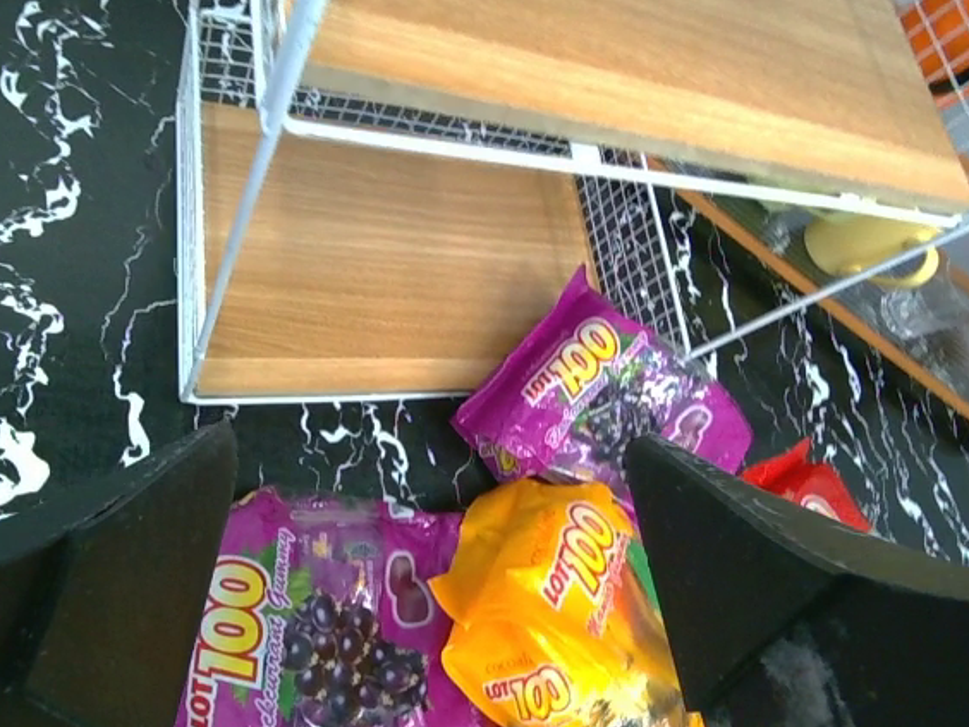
[request] If this image were displayed mirrored, would the part of the magenta candy bag at (325, 629) show up on the left or right half?
[reply] Right.
[request] Should the operator aim the camera further right or left to push the magenta candy bag at (325, 629) out of the frame sooner?
[reply] Right.
